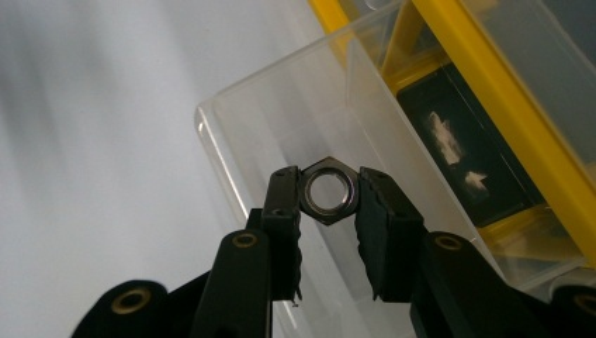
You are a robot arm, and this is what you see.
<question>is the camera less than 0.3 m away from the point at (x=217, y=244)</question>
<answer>yes</answer>
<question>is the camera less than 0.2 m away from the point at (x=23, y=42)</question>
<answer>no</answer>
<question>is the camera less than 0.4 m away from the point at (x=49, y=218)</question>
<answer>yes</answer>
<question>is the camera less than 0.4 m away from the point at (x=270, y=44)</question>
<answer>yes</answer>
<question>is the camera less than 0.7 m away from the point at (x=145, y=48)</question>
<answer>yes</answer>
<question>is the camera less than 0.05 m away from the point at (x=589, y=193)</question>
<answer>no</answer>
